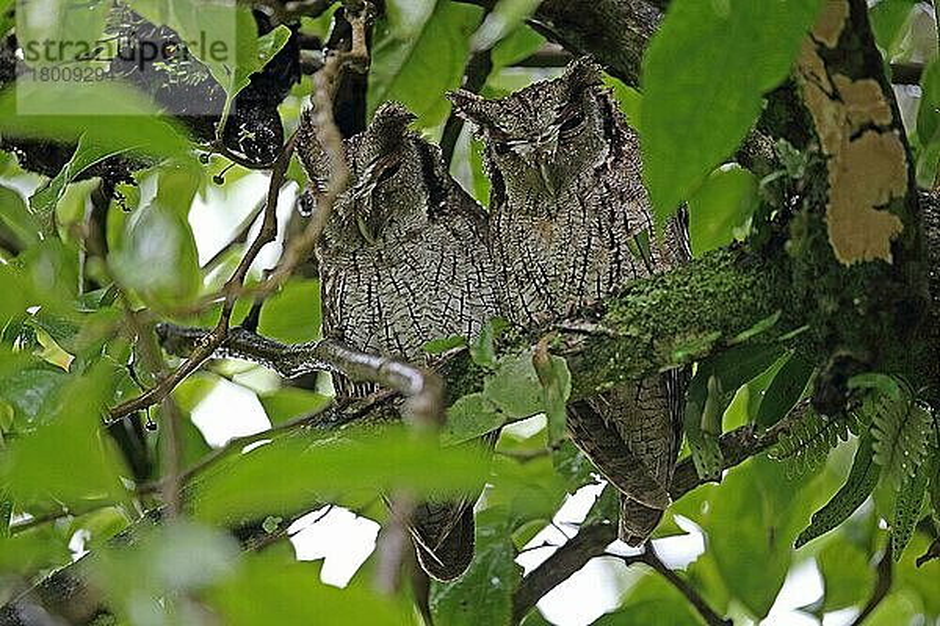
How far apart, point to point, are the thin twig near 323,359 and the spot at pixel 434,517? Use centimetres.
20.2 cm
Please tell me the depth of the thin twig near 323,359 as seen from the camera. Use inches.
36.4 in
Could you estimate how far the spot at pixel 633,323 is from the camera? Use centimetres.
89.4 cm
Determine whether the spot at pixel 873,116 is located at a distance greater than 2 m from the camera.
No
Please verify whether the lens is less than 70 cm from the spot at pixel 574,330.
No
